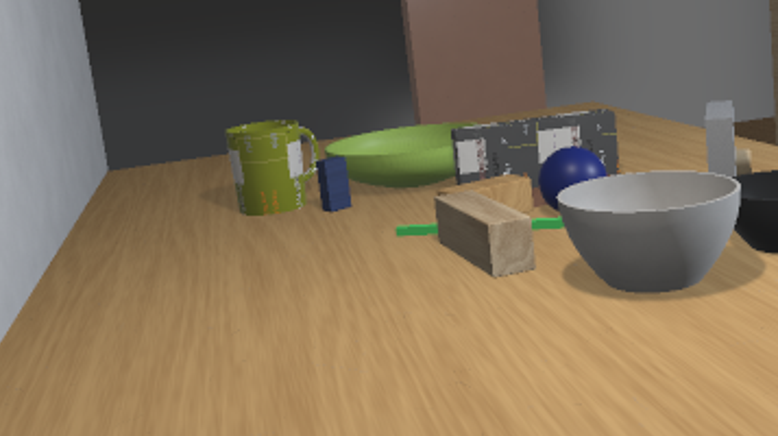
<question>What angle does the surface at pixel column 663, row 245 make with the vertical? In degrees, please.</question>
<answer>19</answer>
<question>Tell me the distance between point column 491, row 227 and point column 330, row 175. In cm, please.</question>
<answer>35.4</answer>
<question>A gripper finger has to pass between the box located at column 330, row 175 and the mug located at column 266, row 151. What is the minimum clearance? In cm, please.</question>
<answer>4.0</answer>
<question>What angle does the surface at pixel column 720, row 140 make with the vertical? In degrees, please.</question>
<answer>0</answer>
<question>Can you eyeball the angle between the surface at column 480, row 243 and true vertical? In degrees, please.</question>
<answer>0</answer>
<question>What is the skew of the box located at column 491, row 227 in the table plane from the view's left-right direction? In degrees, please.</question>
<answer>74</answer>
